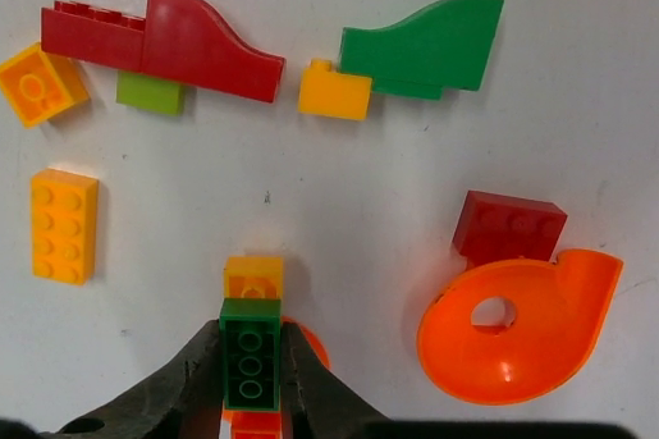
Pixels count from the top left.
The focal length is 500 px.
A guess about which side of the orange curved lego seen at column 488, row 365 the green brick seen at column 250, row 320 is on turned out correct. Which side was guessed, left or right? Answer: left
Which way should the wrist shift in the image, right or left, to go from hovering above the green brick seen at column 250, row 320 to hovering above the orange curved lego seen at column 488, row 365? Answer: right
